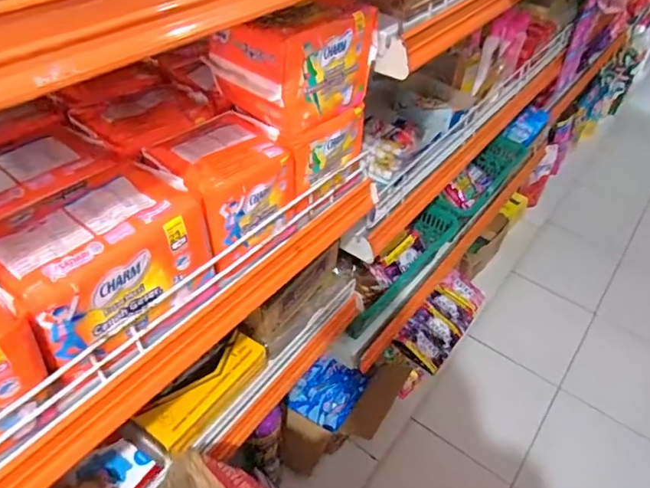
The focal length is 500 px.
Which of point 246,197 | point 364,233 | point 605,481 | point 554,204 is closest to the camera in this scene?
point 246,197

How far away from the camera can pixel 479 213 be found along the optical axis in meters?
1.028

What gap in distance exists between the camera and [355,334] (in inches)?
31.98

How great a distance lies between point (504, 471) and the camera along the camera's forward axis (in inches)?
40.85

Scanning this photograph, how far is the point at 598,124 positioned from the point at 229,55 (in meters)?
1.857

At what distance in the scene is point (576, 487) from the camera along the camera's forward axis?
1073mm

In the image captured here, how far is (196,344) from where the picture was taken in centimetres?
43.9

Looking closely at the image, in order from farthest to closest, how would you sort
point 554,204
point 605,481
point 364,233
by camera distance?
point 554,204, point 605,481, point 364,233

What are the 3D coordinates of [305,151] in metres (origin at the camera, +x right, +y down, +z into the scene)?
(-0.017, -0.082, 0.456)

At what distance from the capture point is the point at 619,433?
3.746ft

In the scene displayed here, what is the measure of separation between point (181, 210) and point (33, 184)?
0.349 feet

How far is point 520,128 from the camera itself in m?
1.229

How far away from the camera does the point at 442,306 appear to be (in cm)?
120.3

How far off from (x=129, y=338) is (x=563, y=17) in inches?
45.14

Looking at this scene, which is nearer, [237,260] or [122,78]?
[237,260]

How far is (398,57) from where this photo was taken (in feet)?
1.565

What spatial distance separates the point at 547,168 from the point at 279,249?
48.12 inches

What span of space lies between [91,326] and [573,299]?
4.603 feet

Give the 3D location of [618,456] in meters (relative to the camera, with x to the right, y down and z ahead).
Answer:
(0.681, 0.492, 1.111)

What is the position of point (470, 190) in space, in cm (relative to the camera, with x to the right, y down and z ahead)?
(31.8, -11.6, 109.0)

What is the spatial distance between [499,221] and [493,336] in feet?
0.998

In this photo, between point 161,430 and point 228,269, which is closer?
point 228,269

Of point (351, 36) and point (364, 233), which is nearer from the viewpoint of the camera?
point (351, 36)
